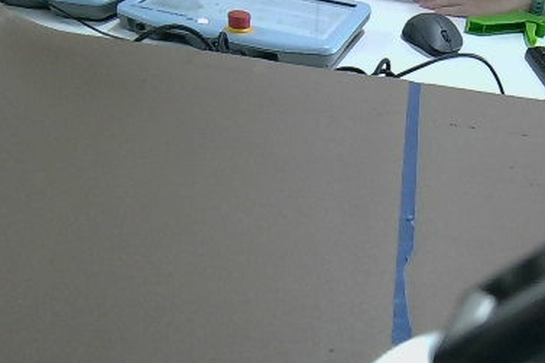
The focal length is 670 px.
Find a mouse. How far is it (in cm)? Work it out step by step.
Location: (431, 32)
Endpoints: (402, 34), (460, 34)
Size in pixels = 460 - 402 = 58 px
Real size ≈ 8.4 cm
Distance = focal length * real size / size in pixels = 670 * 8.4 / 58 = 97.0 cm
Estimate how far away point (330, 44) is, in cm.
83.9
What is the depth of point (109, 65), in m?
0.544
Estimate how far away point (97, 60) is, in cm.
54.8
